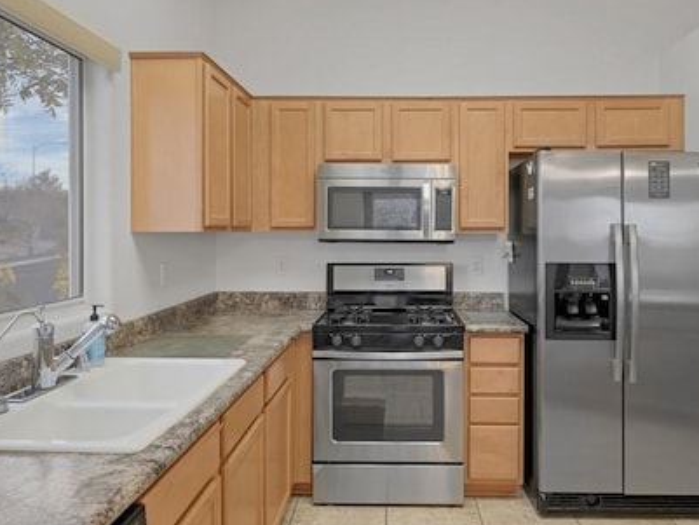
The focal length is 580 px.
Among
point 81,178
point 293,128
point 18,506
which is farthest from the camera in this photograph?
point 293,128

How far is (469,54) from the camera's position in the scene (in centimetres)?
371

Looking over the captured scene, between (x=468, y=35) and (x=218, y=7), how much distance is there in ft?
5.48

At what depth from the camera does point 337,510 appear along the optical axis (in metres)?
3.10

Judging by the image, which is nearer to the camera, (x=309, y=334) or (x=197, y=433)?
(x=197, y=433)

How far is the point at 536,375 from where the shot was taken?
9.87 feet

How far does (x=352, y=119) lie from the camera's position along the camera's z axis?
345 cm

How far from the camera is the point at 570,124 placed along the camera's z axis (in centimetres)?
335

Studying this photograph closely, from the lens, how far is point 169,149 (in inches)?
103

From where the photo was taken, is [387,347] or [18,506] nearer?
[18,506]

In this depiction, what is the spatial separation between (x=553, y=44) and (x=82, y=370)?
3296mm

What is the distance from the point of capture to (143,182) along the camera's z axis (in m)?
2.64

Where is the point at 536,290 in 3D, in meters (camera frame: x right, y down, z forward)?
(0.98, 0.14, 2.96)

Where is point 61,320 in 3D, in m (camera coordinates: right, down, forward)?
(-1.06, 0.21, 2.23)

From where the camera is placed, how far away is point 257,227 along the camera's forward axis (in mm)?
3549

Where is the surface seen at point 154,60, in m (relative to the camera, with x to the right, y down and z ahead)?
(-0.87, -0.91, 2.60)

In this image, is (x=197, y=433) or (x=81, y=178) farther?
(x=81, y=178)

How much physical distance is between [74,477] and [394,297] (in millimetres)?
2652

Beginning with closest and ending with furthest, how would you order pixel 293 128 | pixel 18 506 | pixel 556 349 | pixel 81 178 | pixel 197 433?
pixel 18 506 < pixel 197 433 < pixel 81 178 < pixel 556 349 < pixel 293 128

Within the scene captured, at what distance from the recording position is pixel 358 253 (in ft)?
12.5

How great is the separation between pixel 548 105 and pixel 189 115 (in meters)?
2.07

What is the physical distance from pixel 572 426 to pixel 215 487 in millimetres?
1927

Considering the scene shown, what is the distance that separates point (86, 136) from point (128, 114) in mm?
225
